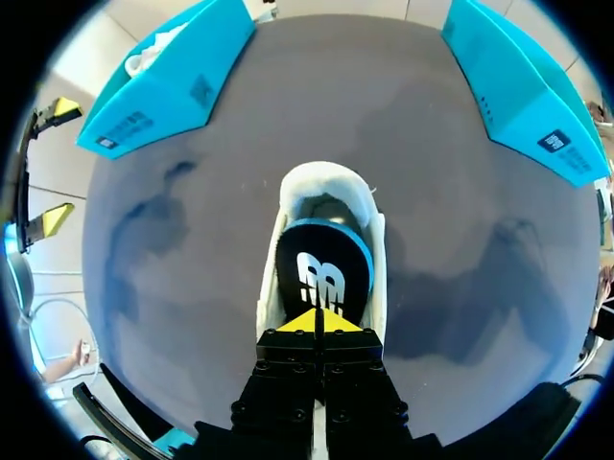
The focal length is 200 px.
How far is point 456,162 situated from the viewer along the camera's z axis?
190 mm

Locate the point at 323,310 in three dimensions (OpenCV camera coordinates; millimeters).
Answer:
(2, 40, 104)

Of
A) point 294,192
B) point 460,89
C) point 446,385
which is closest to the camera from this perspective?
point 294,192

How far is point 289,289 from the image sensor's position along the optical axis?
11.5cm

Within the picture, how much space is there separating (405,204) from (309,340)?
0.168 metres

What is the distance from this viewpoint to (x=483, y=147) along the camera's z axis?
185mm

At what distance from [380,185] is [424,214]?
2.21 inches

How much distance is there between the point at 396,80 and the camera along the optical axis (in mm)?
204

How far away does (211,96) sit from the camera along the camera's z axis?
0.711ft

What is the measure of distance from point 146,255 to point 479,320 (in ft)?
1.574

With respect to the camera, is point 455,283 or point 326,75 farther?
point 326,75

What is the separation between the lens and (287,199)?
0.317 feet

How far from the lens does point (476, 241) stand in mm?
182

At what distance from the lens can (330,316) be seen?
9.8 centimetres

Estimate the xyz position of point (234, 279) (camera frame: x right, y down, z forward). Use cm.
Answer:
(-9.7, 4.9, 21.0)

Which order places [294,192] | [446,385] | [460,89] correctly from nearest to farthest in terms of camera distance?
1. [294,192]
2. [446,385]
3. [460,89]

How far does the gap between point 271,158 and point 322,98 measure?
105 millimetres

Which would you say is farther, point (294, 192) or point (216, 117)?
point (216, 117)

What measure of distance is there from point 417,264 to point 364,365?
150 millimetres

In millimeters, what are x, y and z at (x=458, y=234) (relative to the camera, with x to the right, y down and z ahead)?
(152, -2, 185)

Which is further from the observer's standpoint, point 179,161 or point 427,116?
point 179,161

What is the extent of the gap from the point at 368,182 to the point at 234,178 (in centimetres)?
15.3

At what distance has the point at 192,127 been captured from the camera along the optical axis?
23.0 cm
